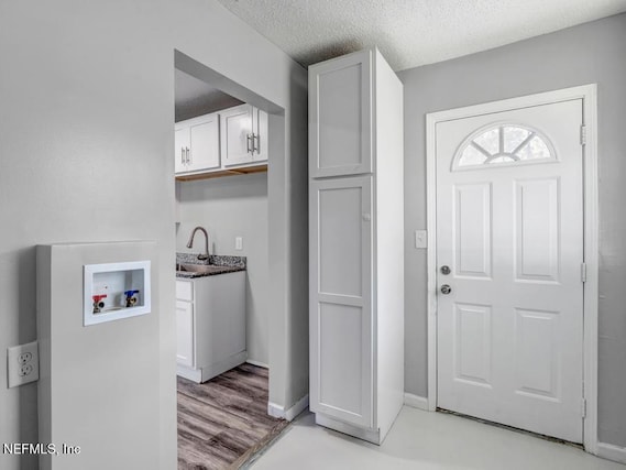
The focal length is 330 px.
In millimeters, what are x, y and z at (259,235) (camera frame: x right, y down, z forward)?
(-526, 0, 3209)

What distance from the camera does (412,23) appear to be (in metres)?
1.95

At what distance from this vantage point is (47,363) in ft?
3.38

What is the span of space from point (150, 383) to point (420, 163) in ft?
7.11

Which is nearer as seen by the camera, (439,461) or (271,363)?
(439,461)

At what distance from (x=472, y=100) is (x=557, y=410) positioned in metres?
2.07

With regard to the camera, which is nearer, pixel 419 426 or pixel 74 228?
pixel 74 228

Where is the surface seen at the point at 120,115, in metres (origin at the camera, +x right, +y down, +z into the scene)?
(-0.76, -0.48, 1.30)

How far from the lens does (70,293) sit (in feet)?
3.50

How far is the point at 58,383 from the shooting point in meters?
1.03

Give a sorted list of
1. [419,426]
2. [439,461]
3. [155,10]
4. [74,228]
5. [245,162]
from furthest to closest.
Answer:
[245,162] > [419,426] > [439,461] > [155,10] > [74,228]

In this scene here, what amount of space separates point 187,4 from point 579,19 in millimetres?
2183

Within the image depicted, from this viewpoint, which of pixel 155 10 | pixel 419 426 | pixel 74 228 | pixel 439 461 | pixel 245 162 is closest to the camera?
pixel 74 228

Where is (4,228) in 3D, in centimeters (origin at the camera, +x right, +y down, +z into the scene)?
(-95, -2, 100)

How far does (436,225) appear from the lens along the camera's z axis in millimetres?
2415

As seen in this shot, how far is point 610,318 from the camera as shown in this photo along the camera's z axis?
1.93 metres

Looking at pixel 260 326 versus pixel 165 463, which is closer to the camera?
pixel 165 463

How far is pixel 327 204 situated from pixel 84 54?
141cm

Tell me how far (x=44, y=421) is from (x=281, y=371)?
1449 millimetres

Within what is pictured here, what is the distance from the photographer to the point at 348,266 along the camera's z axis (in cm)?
207

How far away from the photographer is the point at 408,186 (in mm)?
2503

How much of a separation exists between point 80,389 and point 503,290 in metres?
2.33

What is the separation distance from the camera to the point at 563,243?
203 cm
